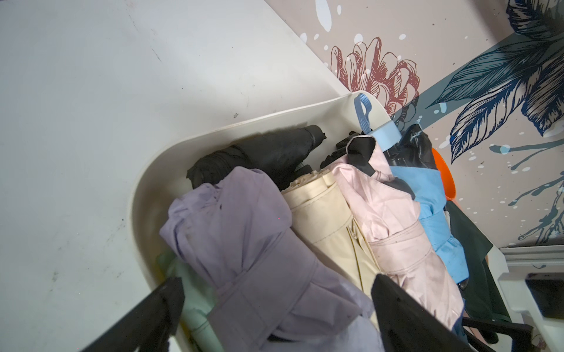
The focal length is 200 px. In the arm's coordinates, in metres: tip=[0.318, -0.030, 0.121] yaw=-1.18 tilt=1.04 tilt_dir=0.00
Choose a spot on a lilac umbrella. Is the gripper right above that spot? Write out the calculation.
Lilac umbrella: pixel (244, 244)
Where the gripper would land: (263, 282)
Offset right in the image ≈ -0.012 m
Offset up in the image ≈ 0.017 m
Image right, in the arm's axes = (cos(yaw), sin(yaw)) = (cos(-1.18), sin(-1.18)) = (0.381, -0.925)
Image up, in the arm's axes = (-sin(yaw), cos(yaw)) = (0.925, 0.381)
Move = offset right × image right + offset up × image up = -0.012 × (0.381, -0.925) + 0.017 × (0.925, 0.381) = (0.011, 0.018) m
New position = tip + move = (0.318, -0.030) + (0.011, 0.018) = (0.329, -0.012) m
Distance to move = √(0.011² + 0.018²) = 0.021 m
Lined up (within 0.02 m)? 0.021 ≥ 0.02, so no
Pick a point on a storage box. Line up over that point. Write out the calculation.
Storage box: pixel (213, 134)
Where the gripper would land: (263, 282)
Offset right in the image ≈ -0.033 m
Offset up in the image ≈ 0.089 m
Image right, in the arm's axes = (cos(yaw), sin(yaw)) = (cos(-1.18), sin(-1.18)) = (0.381, -0.925)
Image up, in the arm's axes = (-sin(yaw), cos(yaw)) = (0.925, 0.381)
Move = offset right × image right + offset up × image up = -0.033 × (0.381, -0.925) + 0.089 × (0.925, 0.381) = (0.070, 0.064) m
New position = tip + move = (0.318, -0.030) + (0.070, 0.064) = (0.388, 0.034) m
Distance to move = √(0.070² + 0.064²) = 0.095 m
Lined up before the move (within 0.02 m)? 0.095 ≥ 0.02, so no
